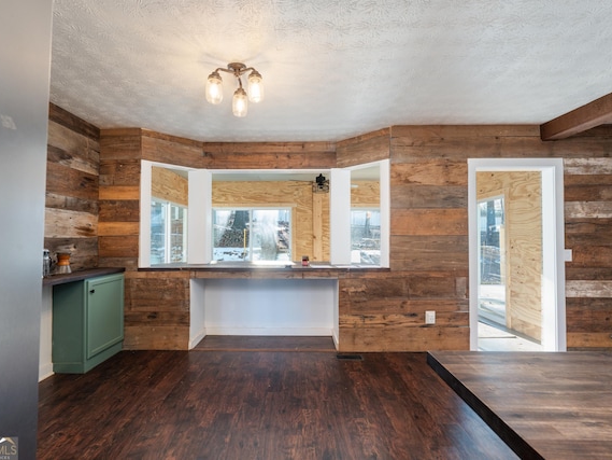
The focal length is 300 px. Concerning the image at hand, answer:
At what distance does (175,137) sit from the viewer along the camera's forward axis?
3.29 m

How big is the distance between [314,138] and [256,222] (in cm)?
307

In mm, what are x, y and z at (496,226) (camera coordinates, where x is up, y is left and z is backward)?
(47, -2808, -4541)

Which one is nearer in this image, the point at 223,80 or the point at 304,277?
the point at 223,80

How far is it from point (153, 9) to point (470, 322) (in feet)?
11.8

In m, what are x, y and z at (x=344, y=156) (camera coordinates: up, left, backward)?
(0.84, -0.44, -3.44)

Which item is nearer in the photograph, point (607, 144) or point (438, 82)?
point (438, 82)

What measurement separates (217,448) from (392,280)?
7.07ft

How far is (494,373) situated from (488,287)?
4.43 meters

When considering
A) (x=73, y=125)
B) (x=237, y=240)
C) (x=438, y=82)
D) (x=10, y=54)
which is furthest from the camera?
(x=237, y=240)

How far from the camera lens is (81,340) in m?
2.55

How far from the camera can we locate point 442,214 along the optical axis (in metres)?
3.15

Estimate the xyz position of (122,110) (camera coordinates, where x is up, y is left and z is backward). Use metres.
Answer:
(1.10, 1.70, -2.67)

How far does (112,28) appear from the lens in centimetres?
162

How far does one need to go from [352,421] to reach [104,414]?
169 centimetres

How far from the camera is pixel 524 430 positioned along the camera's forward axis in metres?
0.72

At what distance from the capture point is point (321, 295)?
3.72 meters

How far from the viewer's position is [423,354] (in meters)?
3.09

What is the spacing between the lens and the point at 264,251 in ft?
20.1

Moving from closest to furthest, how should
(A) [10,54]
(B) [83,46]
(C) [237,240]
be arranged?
(A) [10,54] → (B) [83,46] → (C) [237,240]

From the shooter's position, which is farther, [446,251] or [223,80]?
[446,251]

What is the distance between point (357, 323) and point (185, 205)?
4.01 metres

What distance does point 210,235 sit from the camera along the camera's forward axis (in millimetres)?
3541
